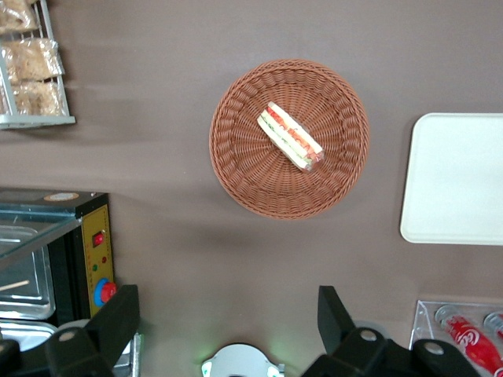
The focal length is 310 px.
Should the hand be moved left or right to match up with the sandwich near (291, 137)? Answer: Right, as far as I can tell.
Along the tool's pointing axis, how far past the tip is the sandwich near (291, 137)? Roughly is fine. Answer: 37 centimetres forward.
